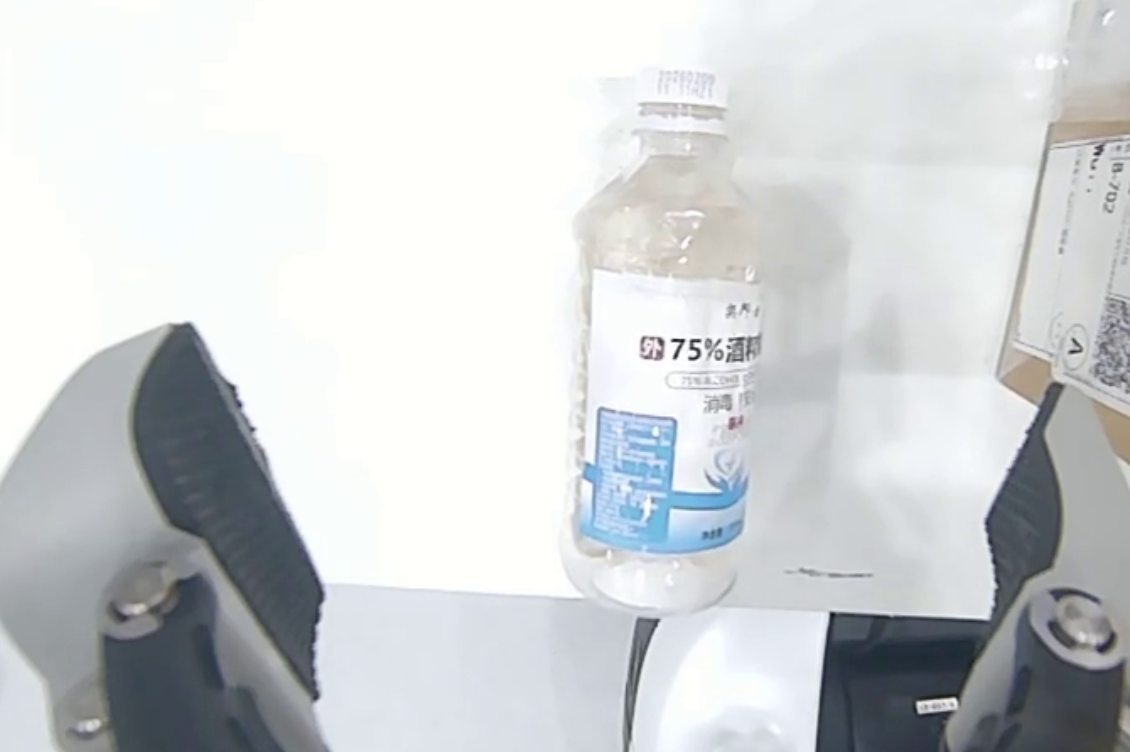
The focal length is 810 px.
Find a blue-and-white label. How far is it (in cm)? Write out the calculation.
Position in the image: (670, 373)
Edge pixels: (656, 553), (679, 280)
Apparent size = sqrt((679 - 656)^2 + (553 - 280)^2) = 274 px
Real size ≈ 8.8 cm
Depth = focal length * real size / apparent size = 810 * 8.8 / 274 = 26.0 cm
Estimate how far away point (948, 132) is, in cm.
29.2
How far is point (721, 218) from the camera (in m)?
0.251
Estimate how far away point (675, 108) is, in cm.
25.5
